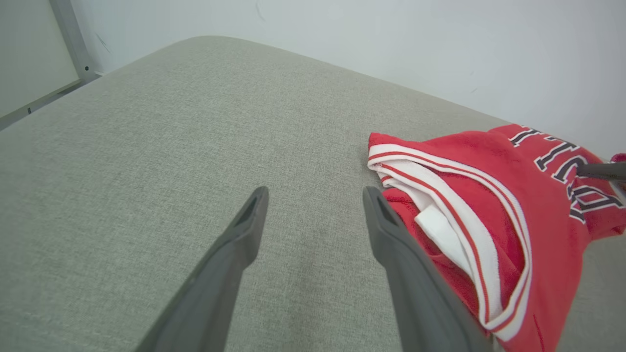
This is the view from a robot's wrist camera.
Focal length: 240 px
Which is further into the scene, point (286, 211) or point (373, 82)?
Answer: point (373, 82)
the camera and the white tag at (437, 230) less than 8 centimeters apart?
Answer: no
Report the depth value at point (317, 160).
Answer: approximately 21.6 centimeters
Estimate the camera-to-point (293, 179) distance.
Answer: approximately 19.8 centimeters
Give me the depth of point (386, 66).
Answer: approximately 59.6 centimeters
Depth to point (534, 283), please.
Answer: approximately 14.9 centimeters
